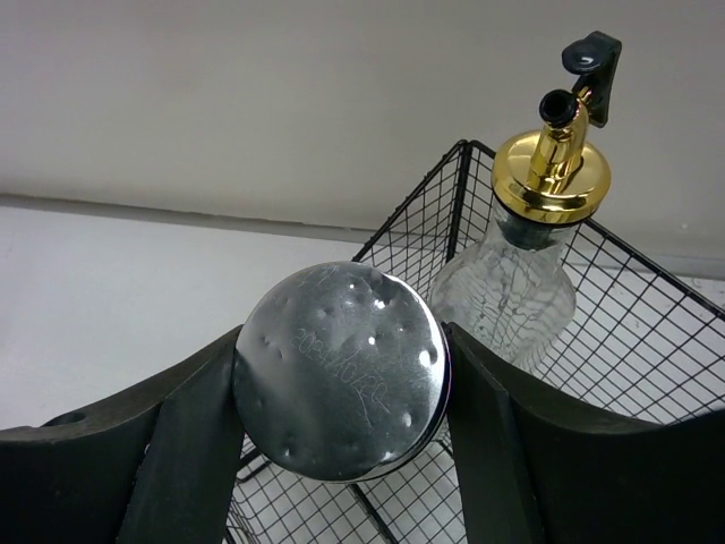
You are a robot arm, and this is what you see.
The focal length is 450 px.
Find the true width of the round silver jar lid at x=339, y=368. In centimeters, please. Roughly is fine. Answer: ~6 cm
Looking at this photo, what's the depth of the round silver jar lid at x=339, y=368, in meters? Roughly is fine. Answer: ~0.12 m
